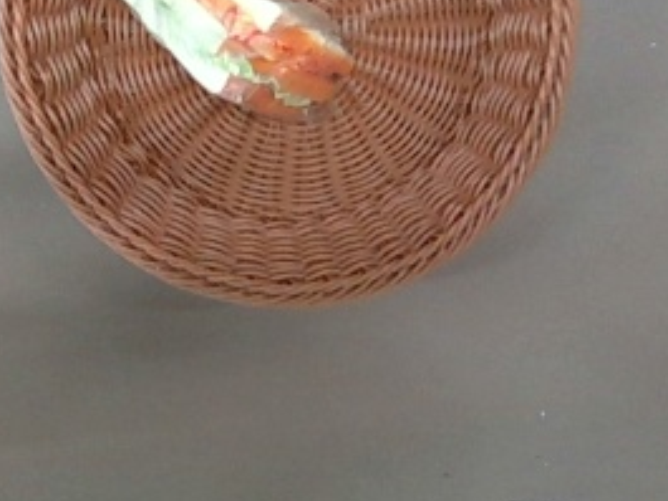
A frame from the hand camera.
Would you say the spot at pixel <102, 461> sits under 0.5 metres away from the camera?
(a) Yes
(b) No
(b) No
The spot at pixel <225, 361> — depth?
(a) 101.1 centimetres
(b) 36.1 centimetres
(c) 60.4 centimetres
(c) 60.4 centimetres
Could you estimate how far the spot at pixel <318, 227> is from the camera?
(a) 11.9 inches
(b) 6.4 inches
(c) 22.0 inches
(c) 22.0 inches
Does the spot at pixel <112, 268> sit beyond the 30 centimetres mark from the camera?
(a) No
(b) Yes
(b) Yes
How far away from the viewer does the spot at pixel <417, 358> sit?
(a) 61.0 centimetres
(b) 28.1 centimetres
(a) 61.0 centimetres
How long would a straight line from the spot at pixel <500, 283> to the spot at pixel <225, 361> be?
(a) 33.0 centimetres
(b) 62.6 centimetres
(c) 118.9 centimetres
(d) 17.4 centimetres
(d) 17.4 centimetres
